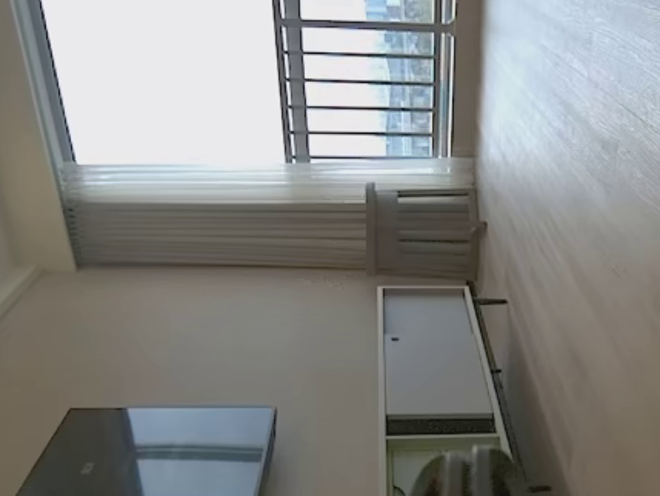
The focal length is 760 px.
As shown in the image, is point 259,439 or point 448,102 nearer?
point 259,439

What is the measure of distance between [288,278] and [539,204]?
1607mm

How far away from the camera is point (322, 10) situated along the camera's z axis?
387.8cm

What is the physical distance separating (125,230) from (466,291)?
1851 millimetres

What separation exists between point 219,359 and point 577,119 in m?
1.732

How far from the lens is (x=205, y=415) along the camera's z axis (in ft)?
8.337

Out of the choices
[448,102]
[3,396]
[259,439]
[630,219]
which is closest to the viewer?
[630,219]

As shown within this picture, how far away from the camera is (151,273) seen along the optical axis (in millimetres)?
3801

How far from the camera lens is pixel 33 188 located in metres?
4.076

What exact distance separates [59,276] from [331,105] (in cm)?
155.0

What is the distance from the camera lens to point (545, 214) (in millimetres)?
2203

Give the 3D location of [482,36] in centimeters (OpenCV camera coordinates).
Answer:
(68.1, -93.4, 345.6)

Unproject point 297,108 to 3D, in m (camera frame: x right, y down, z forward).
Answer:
(-0.145, -0.684, 4.010)

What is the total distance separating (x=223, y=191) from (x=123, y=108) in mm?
912

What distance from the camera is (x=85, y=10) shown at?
13.778ft

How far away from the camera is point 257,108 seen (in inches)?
160.89

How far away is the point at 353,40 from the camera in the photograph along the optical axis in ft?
12.704

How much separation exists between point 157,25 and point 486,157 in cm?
182.4

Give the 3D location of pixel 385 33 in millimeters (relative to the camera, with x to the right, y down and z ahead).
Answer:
(279, -1021, 3824)

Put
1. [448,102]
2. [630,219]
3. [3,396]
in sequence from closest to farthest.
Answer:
[630,219] → [3,396] → [448,102]

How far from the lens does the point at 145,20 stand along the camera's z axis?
13.577 ft

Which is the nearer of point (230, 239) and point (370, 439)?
point (370, 439)

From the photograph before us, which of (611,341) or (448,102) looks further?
(448,102)
